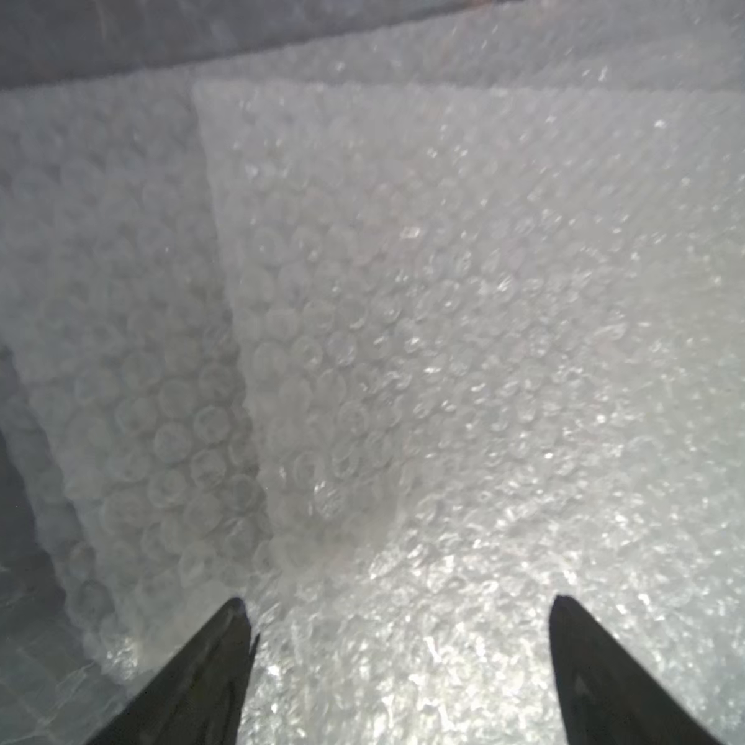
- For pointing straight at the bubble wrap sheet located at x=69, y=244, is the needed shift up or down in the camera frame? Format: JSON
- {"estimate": "up"}
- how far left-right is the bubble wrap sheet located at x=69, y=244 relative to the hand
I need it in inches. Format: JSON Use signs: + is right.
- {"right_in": -3.6}
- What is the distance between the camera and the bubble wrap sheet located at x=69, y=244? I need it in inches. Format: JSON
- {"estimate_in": 4.5}
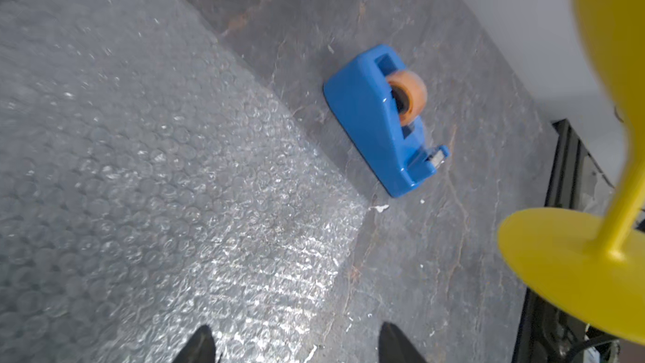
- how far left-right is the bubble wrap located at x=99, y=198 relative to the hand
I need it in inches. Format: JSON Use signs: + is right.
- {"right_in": -4.2}
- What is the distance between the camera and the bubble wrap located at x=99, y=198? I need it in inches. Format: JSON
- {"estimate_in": 6.7}
